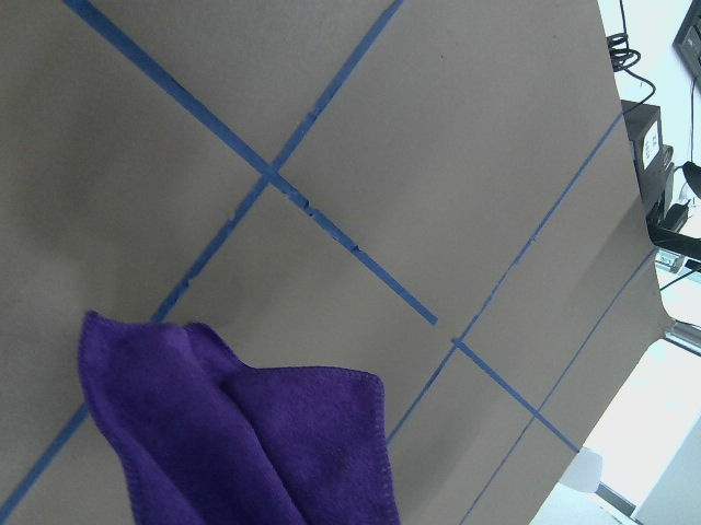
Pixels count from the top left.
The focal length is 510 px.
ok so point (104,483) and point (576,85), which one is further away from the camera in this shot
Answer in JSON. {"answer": "point (576,85)"}
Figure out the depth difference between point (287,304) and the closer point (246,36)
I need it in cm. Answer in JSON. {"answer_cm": 11.8}
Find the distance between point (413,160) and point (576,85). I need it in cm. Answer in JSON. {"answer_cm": 27.7}
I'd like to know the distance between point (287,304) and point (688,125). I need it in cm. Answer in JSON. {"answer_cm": 99.5}
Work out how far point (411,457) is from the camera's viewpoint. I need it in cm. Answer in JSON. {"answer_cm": 72.7}
